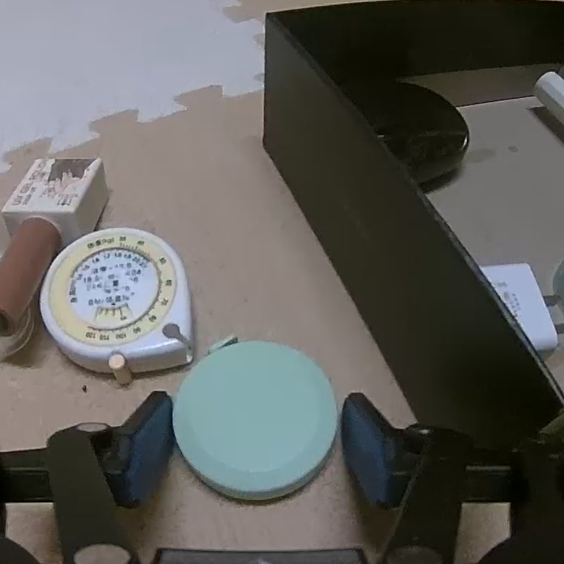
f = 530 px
Pushing a blind up over this picture from the bottom, which disappears first: the white round tape measure or the mint green round disc?
=> The mint green round disc.
Does dragging the small white box near (62, 189) leftward take it away from the middle of the image?
=> Yes.
Suppose this photo were printed on window glass so it reads correctly from indoors. Seen from outdoors, is the brown tube to the left or right of the mint green round disc?
=> Right.
To crop this photo so the mint green round disc stays in but the brown tube is cut off, which side should I trim from, left or right?
=> Left.
If the robot must leave behind whichever item appears nearer the bottom of the photo, which of the brown tube or the mint green round disc does it take?
=> The brown tube.
